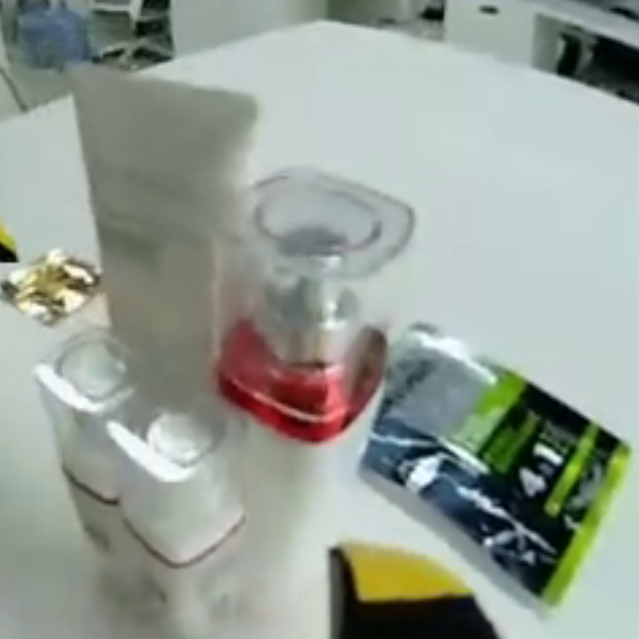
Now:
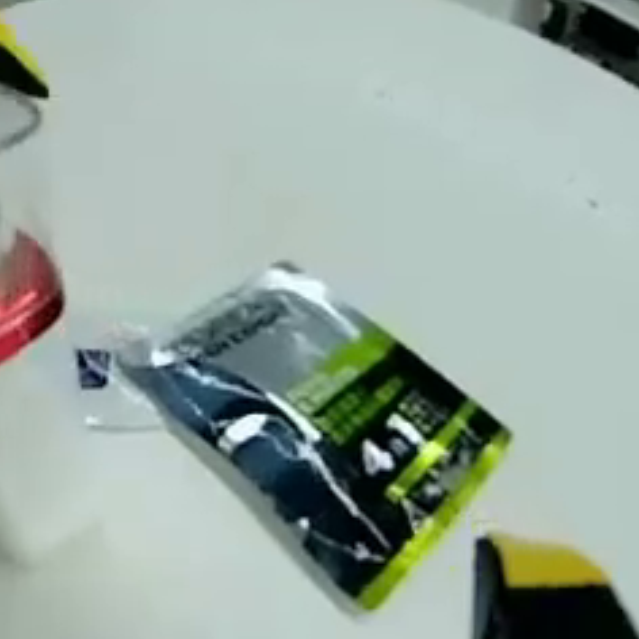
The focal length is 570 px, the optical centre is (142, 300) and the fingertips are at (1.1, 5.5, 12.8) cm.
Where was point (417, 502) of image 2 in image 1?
[570, 513]
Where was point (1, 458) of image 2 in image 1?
[310, 509]
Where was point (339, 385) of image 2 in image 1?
[492, 425]
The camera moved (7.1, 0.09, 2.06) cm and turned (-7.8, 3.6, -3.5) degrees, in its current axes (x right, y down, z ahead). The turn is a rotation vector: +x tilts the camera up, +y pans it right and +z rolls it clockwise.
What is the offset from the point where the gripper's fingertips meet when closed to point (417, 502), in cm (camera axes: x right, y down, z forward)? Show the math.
Same point in image 1: (570, 513)
Lens distortion: too large to triangulate
Estimated depth: about 20.4 cm
Right of the camera: about 11.3 cm
Down from the camera: about 8.3 cm
Offset = (right, down, depth) - fingertips = (11.3, 8.3, 20.4) - (1.1, 5.5, 12.8) = (10.2, 2.8, 7.6) cm
Between the fingers? no
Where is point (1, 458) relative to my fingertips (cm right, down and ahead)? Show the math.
Same point in image 1: (310, 509)
Lens distortion: too large to triangulate
Estimated depth: about 13.5 cm
Right of the camera: about -3.5 cm
Down from the camera: about 3.9 cm
Offset = (right, down, depth) - fingertips = (-3.5, 3.9, 13.5) - (1.1, 5.5, 12.8) = (-4.6, -1.6, 0.7) cm
Between the fingers? maybe
